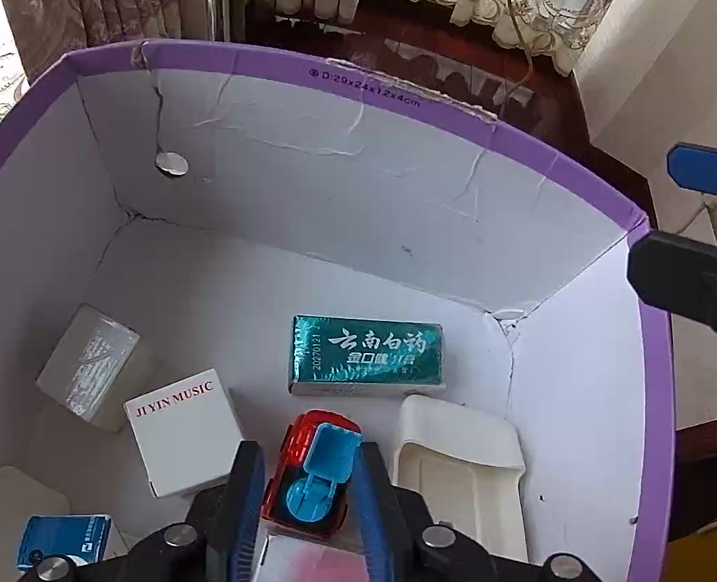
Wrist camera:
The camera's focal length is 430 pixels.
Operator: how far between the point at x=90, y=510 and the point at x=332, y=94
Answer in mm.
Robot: about 206 millimeters
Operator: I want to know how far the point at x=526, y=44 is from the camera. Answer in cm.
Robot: about 115.2 centimeters
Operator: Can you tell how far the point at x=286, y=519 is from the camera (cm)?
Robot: about 15.5 centimeters
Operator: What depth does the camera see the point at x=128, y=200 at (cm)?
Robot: about 20.8 centimeters
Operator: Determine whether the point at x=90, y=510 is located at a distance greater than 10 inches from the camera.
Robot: no
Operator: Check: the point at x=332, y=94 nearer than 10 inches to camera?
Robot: yes
